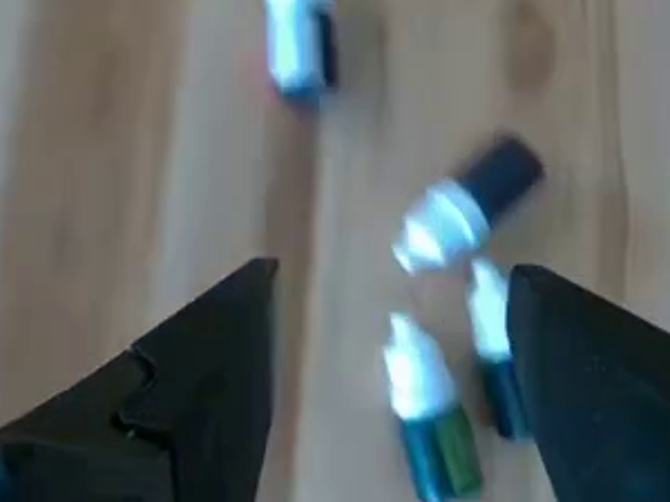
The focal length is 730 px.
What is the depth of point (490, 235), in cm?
22.1
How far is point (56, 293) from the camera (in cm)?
19.6
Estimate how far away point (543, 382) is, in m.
0.09
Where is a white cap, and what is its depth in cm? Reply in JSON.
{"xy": [487, 293], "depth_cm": 21.1}
